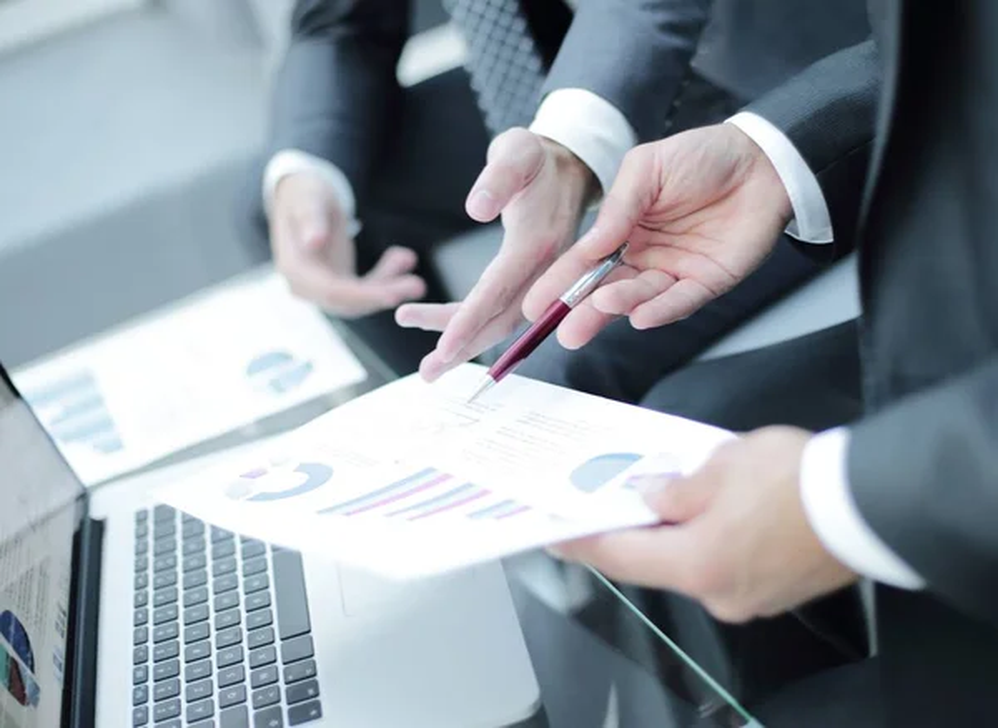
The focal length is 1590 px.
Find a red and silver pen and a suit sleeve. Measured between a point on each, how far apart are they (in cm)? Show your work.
Red and silver pen: pixel (548, 321), depth ≈ 95.3 cm
Suit sleeve: pixel (832, 132), depth ≈ 102.8 cm
Offset in the image plane ≈ 22.4 cm
Depth offset = 102.8 - 95.3 = 7.5 cm
Distance = √(offset in the image plane² + depth offset²) = √(22.4² + 7.5²) = 23.6 cm
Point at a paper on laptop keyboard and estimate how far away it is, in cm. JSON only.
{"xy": [448, 474], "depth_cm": 83.9}
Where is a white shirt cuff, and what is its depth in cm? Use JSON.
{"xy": [845, 514], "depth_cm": 75.2}
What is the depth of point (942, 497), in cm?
73.4
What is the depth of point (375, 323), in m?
1.330
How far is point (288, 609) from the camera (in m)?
0.929
